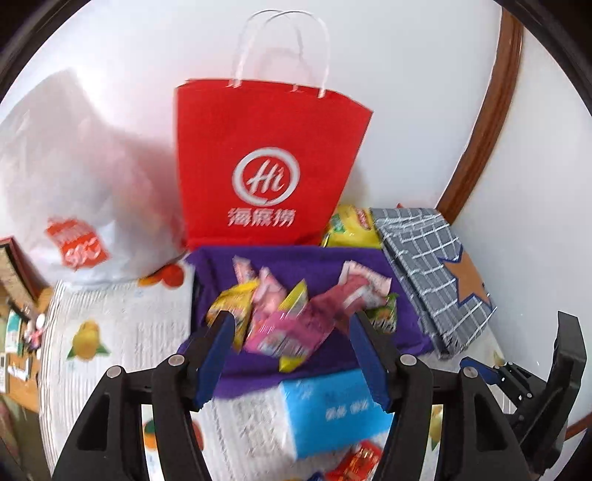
<question>From the camera, how far is the spot at pixel (358, 87)?</question>
<answer>Looks like 31.0 centimetres.</answer>
<question>Which of the two, the spot at pixel (443, 146) or the spot at pixel (306, 320), is further from the camera?</question>
<answer>I'd go with the spot at pixel (443, 146).</answer>
<question>From the viewpoint of this shot, is the spot at pixel (216, 126) under 50 centimetres away? (Y/N)</question>
<answer>Y</answer>
<question>which one is more distant the spot at pixel (426, 179) or the spot at pixel (349, 228)</question>
<answer>The spot at pixel (426, 179), by depth.</answer>
<question>How much distance separates the camera from the spot at pixel (162, 346)?</question>
<answer>About 24.9 centimetres.</answer>
